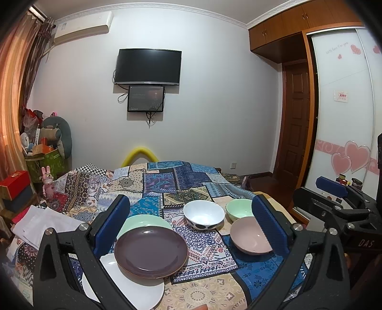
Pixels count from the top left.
camera to the patchwork cloth @ 166,181 distance pls
Reply in plain English.

Looking through the camera, the patchwork cloth @ 166,181 is about 85.5 cm away.

At what distance from the camera does the pale green plate @ 145,221 appear? Reply in plain English.

The pale green plate @ 145,221 lies at roughly 46.0 cm from the camera.

The dark brown plate @ 151,252 is how far from the camera? Reply in plain English.

The dark brown plate @ 151,252 lies at roughly 31.6 cm from the camera.

Check which of the pink bowl @ 250,235 and the green bowl @ 238,208 is farther from the camera. Reply in plain English.

Of the pink bowl @ 250,235 and the green bowl @ 238,208, the one with the larger depth is the green bowl.

For this photo, is the spot at pixel 262,255 or the spot at pixel 69,168 closer to the camera? Reply in plain English.

In this photo, of the spot at pixel 262,255 and the spot at pixel 69,168, the one closer to the camera is the spot at pixel 262,255.

